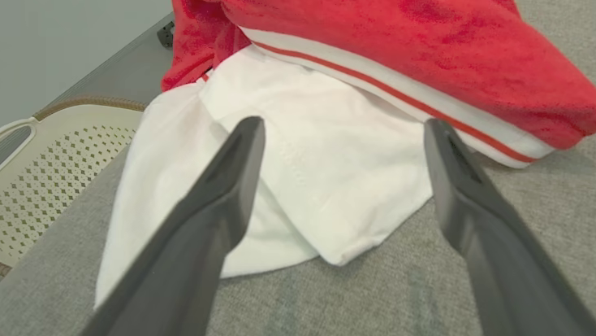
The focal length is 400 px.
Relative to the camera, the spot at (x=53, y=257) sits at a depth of 19.8 cm.
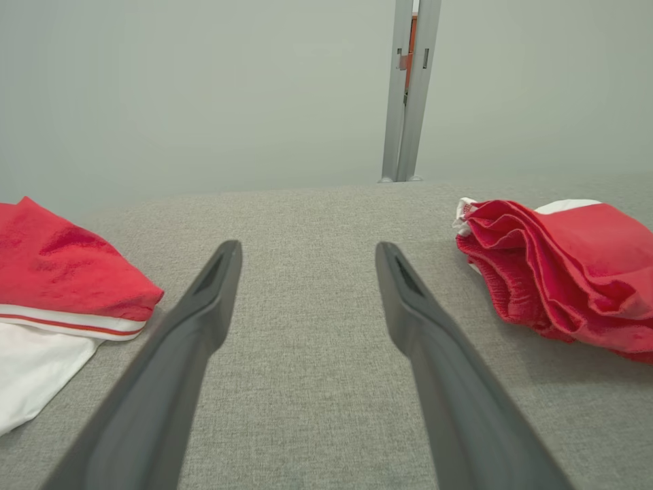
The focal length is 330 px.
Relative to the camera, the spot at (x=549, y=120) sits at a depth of 70.7 cm.
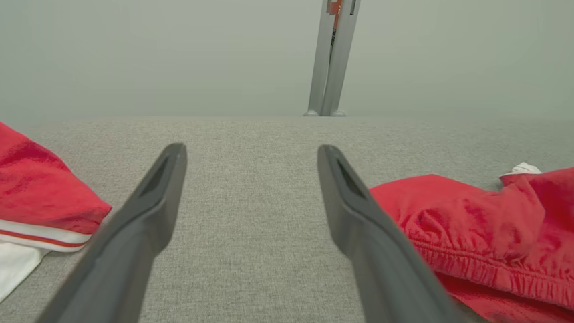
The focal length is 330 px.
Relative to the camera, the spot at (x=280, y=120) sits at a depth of 45.9 cm.
